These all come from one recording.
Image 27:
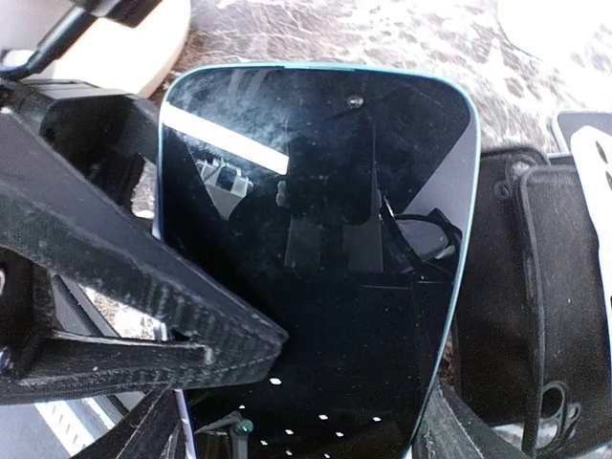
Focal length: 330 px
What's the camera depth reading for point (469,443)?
6 cm.

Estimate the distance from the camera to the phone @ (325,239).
7 cm.

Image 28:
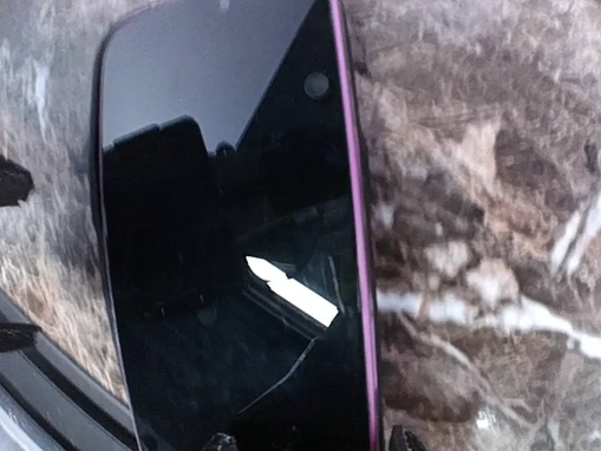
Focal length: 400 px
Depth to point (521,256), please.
9 cm.

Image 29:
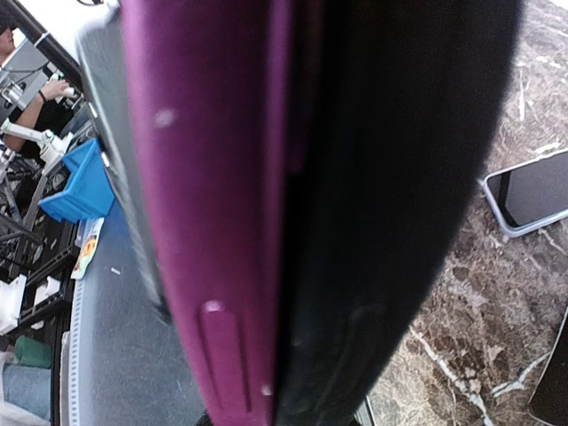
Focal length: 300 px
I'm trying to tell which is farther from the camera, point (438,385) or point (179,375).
Point (179,375).

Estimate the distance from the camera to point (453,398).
20 cm.

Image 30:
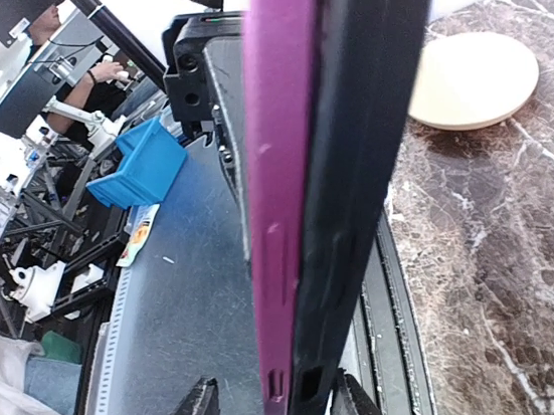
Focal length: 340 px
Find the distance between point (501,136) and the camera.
33 cm.

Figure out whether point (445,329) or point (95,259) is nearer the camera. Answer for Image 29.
Point (445,329).

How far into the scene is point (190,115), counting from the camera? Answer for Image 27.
7 cm.

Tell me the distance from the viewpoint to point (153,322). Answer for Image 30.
48 cm.

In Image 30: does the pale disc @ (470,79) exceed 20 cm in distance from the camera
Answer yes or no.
Yes.

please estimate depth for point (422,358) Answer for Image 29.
23 cm.

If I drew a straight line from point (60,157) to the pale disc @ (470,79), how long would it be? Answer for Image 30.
394 cm.

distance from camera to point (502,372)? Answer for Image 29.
19 cm.

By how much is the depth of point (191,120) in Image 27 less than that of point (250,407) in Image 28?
2 cm.

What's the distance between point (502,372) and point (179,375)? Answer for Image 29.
35 cm.

